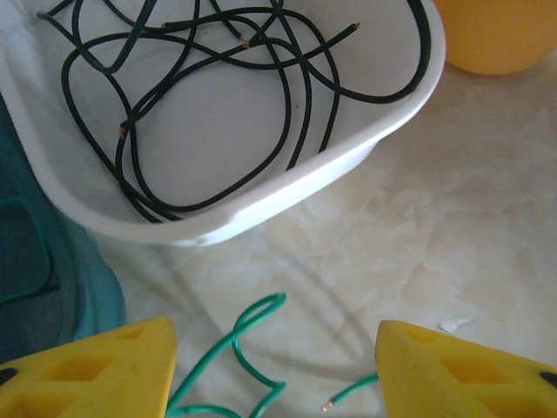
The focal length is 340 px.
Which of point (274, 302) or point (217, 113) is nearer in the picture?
point (274, 302)

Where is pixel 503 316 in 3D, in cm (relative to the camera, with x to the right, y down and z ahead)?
(10.8, 4.9, 15.9)

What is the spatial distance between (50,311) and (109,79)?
0.12 m

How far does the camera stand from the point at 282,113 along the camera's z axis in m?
0.19

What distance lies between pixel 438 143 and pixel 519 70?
0.06m

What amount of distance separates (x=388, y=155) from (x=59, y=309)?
183mm

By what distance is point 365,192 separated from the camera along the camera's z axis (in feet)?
0.59

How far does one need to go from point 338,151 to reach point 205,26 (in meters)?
0.15

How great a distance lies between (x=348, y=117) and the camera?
183mm

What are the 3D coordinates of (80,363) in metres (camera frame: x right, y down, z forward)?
(-0.041, 0.033, 0.073)

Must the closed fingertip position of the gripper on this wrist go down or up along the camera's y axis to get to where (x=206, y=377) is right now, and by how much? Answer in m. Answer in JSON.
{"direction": "down", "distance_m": 0.041}

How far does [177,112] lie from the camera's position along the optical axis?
19.4 cm

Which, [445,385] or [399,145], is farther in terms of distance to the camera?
[399,145]

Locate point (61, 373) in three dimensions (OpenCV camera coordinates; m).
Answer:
(-0.043, 0.033, 0.069)

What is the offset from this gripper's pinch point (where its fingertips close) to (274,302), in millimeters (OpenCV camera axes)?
(0, 9, 69)

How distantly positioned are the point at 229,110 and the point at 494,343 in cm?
17.7

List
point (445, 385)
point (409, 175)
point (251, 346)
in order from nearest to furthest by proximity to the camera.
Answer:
point (445, 385) → point (251, 346) → point (409, 175)

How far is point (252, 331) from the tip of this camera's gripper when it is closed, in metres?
0.07

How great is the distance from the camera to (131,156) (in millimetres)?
183

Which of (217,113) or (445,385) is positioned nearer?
(445,385)

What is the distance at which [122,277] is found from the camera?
0.17 m

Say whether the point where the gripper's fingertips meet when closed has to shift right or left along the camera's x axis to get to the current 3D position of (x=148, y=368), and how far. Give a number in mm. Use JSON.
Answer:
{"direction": "left", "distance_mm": 29}

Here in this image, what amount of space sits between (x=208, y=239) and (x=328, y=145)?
80 millimetres

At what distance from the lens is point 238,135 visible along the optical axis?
0.19 metres

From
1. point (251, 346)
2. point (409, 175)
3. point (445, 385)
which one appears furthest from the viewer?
point (409, 175)

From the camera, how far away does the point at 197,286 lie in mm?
167

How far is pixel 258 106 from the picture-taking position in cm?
19.4
